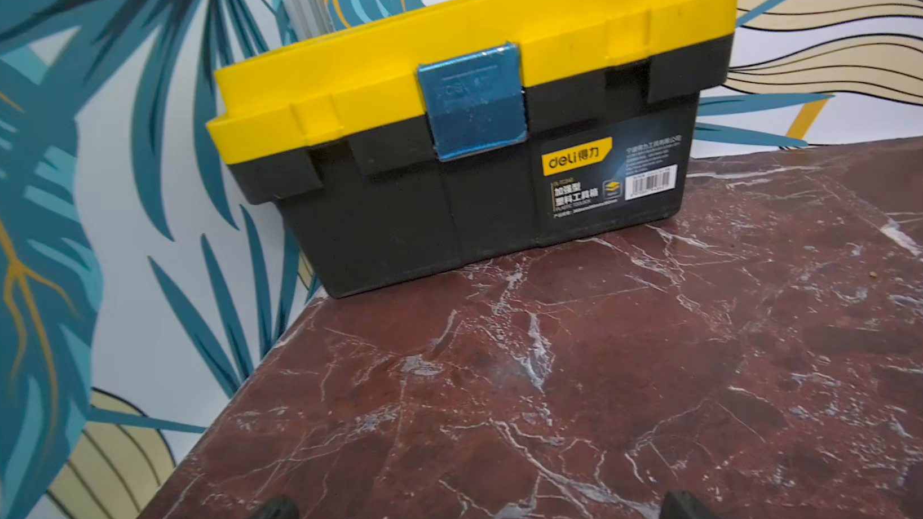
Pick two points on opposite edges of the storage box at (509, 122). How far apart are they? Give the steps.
Physical span: about 34.3 cm
Opposite edges: (245, 194), (727, 63)
Apparent span = sqrt((727 - 245)^2 + (194 - 63)^2) = 499 px
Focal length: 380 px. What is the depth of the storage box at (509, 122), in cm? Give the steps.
Depth = focal length * physical span / apparent span = 380 * 34.3 / 499 = 26.1 cm
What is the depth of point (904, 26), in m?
0.343
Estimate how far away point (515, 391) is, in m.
0.235
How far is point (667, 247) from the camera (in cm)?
31.0
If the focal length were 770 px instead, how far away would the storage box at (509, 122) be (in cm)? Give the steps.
Depth = focal length * physical span / apparent span = 770 * 34.3 / 499 = 52.9 cm
